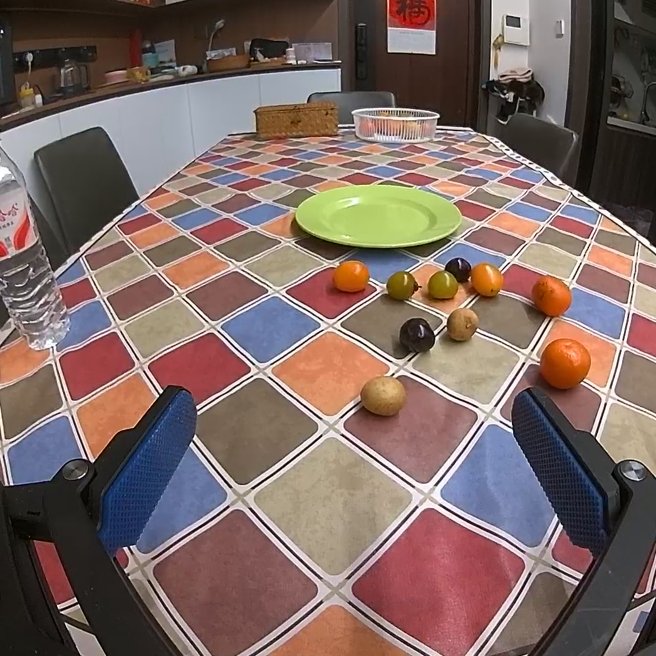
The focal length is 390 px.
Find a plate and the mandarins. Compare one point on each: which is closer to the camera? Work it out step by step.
Plate: at (378, 216), depth ≈ 52.6 cm
Mandarins: at (564, 363), depth ≈ 24.1 cm
Depths: 24.1 < 52.6
Answer: mandarins
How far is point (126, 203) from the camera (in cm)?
111.6
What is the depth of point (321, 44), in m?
2.005
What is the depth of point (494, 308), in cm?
34.5
